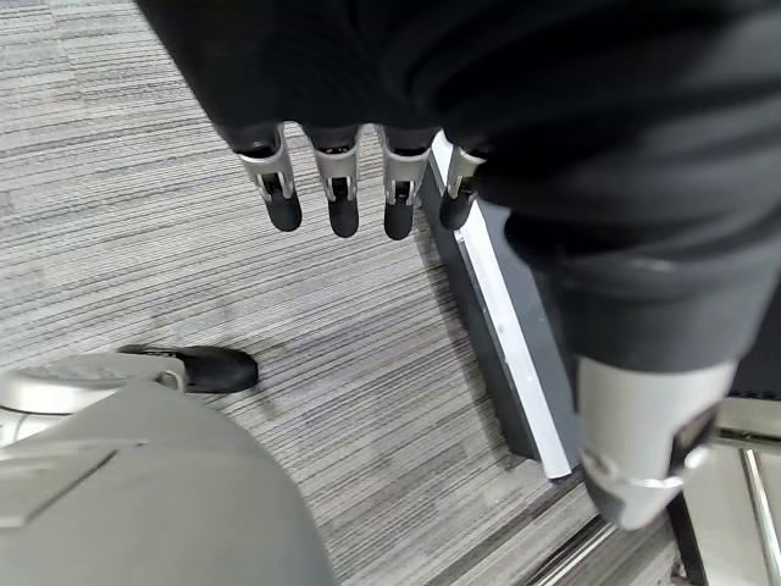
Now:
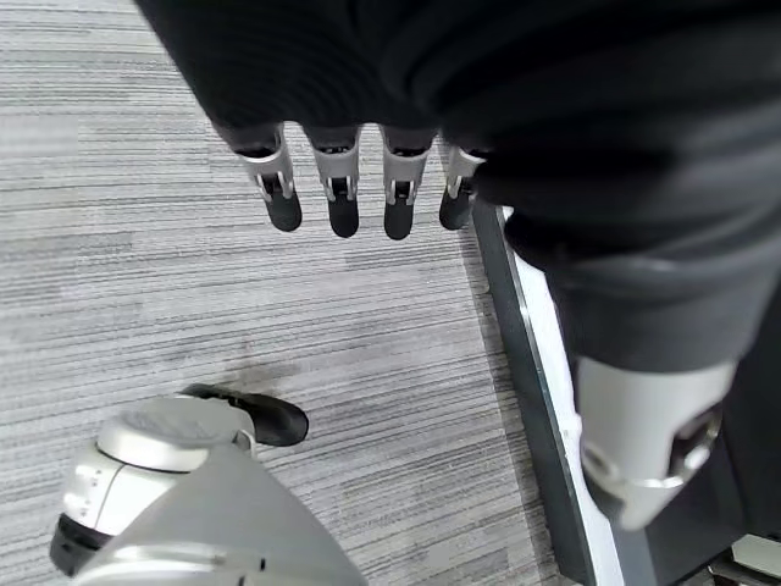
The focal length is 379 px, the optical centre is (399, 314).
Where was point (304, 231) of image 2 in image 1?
[210, 165]
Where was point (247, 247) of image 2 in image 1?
[148, 190]
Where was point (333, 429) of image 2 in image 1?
[284, 366]
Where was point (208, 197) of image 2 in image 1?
[89, 137]
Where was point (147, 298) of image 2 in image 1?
[46, 263]
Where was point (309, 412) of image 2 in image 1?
[256, 354]
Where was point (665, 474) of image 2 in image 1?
on the gripper
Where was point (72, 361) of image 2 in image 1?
out of view
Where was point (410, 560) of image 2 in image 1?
[378, 468]
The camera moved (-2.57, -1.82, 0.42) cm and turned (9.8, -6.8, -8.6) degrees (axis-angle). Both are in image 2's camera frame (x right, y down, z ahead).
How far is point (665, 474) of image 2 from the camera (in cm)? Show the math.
Same point in image 1: it moves with the camera, so can't triangulate
Estimated depth ≈ 6.6 cm
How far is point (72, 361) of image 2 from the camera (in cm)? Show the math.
Same point in image 1: out of view, so can't triangulate
Estimated depth ≈ 51.2 cm
